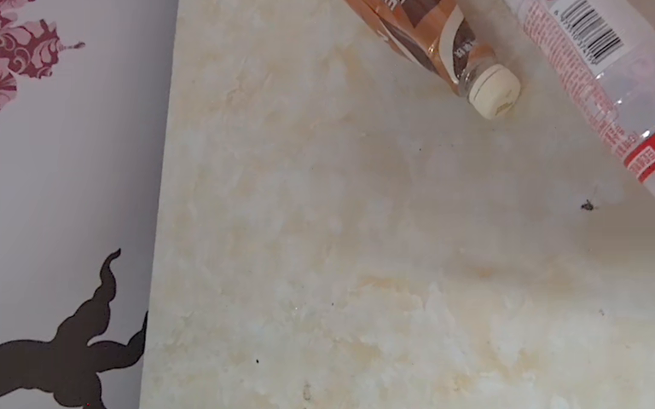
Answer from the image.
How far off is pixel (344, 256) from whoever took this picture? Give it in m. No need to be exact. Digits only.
0.49
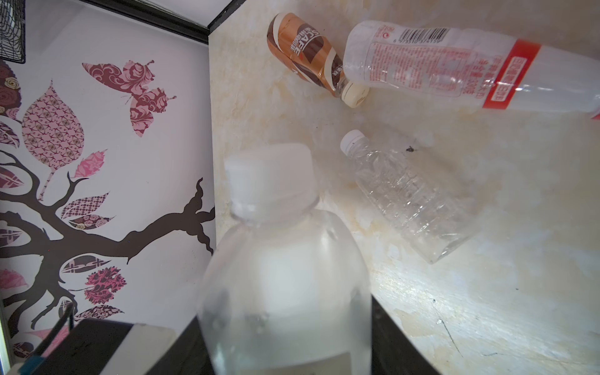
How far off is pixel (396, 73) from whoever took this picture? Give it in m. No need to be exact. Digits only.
0.19
